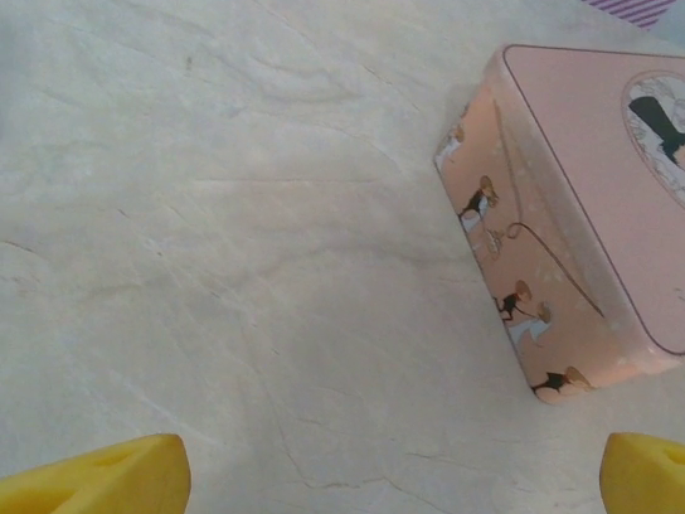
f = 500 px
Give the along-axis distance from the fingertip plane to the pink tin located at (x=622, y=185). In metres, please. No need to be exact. The pink tin: 0.16 m.
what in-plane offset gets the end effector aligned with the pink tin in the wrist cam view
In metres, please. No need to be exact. 0.11 m to the right and 0.01 m up.
